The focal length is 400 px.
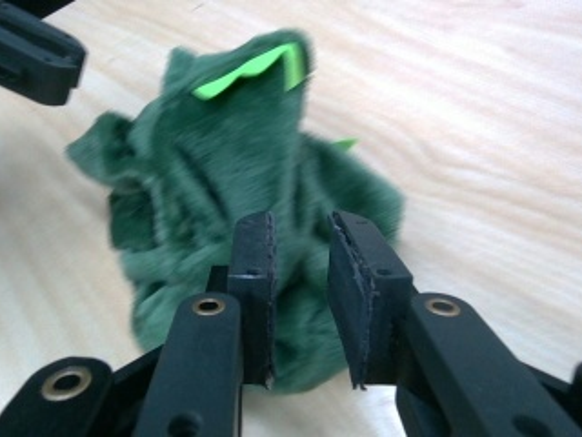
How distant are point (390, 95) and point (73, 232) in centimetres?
21.4

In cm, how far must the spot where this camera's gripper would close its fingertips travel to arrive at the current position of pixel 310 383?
6.9

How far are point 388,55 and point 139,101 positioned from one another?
0.188 meters

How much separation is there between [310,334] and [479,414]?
0.097 m

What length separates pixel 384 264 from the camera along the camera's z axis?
79 mm

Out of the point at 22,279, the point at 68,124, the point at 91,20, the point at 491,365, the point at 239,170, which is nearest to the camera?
the point at 491,365

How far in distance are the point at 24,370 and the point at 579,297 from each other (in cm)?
24.9

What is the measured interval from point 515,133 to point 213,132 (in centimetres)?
17.0

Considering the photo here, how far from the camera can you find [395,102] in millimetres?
251

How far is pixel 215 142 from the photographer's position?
0.462 feet

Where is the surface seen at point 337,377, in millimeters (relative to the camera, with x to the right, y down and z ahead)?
(18, 64, 160)

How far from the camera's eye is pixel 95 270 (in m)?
0.212

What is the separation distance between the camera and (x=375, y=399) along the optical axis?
0.154 meters

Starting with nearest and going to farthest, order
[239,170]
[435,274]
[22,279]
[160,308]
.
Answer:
[239,170] < [160,308] < [435,274] < [22,279]

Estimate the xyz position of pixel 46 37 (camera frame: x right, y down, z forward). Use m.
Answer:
(-0.112, -0.083, 0.173)

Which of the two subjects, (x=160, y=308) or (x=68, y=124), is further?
(x=68, y=124)

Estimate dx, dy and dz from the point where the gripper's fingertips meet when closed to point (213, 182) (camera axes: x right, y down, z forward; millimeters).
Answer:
(-30, -19, 29)

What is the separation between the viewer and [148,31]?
365 mm

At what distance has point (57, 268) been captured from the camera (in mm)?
216

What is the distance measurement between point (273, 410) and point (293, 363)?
0.096ft

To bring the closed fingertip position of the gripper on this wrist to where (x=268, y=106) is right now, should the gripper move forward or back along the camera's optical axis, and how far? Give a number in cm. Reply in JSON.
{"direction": "forward", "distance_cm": 2.4}

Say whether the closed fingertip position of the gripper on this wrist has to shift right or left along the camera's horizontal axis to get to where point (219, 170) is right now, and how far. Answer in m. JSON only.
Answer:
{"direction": "left", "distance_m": 0.028}

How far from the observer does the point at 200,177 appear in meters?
0.144

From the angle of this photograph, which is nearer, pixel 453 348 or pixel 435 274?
pixel 453 348

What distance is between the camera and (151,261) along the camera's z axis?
0.542 feet

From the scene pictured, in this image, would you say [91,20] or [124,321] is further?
[91,20]

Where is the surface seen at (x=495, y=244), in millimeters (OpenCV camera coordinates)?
(93, 12, 185)
